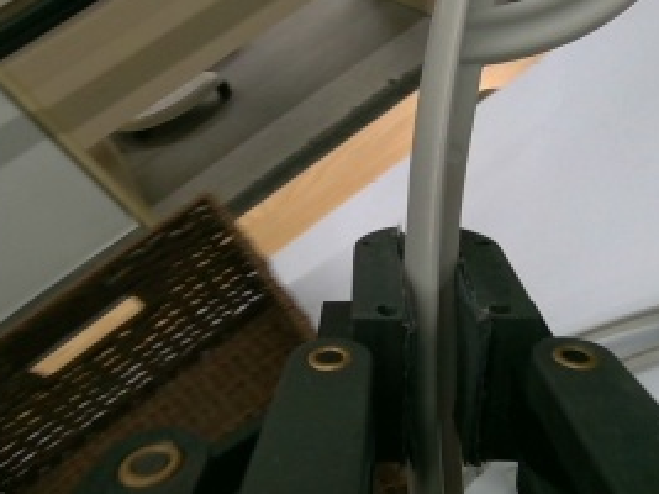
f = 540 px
The z-distance from the camera to the spot at pixel (294, 164) is 152 cm.
For the spot at pixel (428, 11) versus the spot at pixel (43, 3), closer to the camera is the spot at pixel (43, 3).
Straight-line distance, the spot at pixel (428, 11) to the spot at pixel (440, 28): 183 cm.
